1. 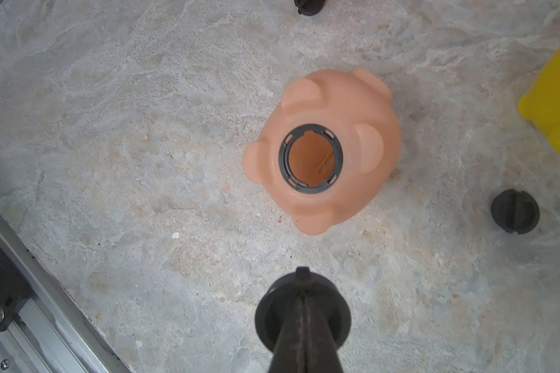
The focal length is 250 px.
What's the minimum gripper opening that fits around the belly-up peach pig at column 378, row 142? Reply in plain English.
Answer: The breadth of the belly-up peach pig at column 378, row 142 is about 11.4 centimeters.
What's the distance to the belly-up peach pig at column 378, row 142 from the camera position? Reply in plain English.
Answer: Measured from the camera, the belly-up peach pig at column 378, row 142 is 15.3 centimeters away.
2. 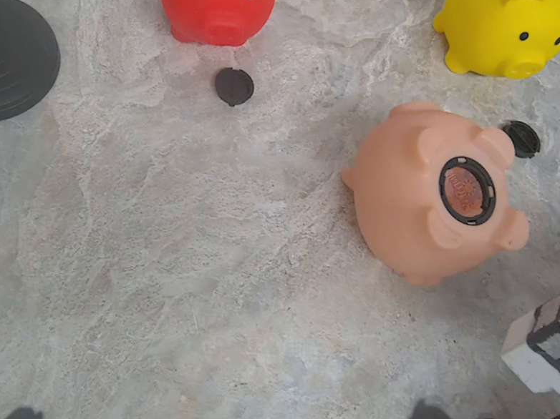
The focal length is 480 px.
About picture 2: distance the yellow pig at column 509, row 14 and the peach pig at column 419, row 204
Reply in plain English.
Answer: A string stretched from the yellow pig at column 509, row 14 to the peach pig at column 419, row 204 would measure 21.7 centimeters.
